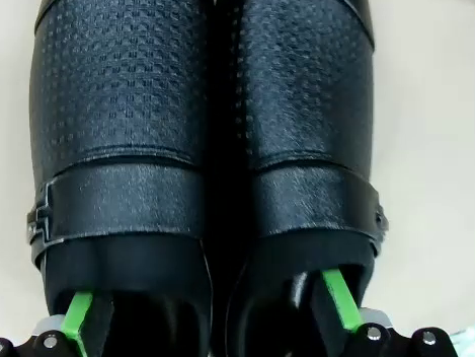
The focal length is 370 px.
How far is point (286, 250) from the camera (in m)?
0.116
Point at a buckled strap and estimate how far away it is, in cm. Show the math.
Pixel: (130, 197)
Edge pixels: (109, 164), (118, 233)
Apparent size = √((118 − 109)² + (233 − 164)²) = 70 px
Actual size ≈ 2.3 cm
Distance = focal length × actual size / apparent size = 370 × 2.3 / 70 = 12.2 cm
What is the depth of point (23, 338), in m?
0.228
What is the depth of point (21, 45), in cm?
17.1
